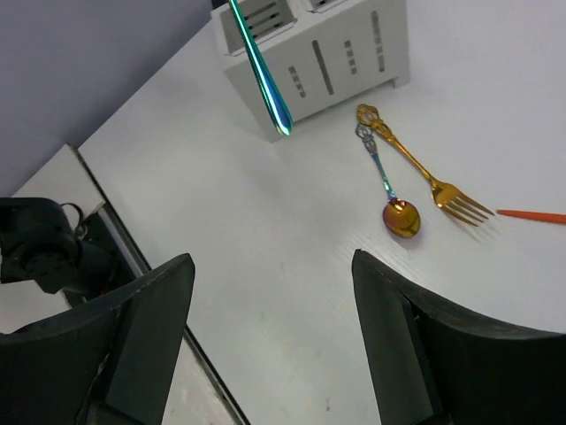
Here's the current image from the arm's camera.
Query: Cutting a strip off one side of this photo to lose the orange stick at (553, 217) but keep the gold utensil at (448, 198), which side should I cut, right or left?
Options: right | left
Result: right
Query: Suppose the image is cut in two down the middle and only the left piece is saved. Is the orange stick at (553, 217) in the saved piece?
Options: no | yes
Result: no
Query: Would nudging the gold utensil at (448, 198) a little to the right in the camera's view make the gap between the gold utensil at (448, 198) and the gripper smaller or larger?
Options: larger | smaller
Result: larger
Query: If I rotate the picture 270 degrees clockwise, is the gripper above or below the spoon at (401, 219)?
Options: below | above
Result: below
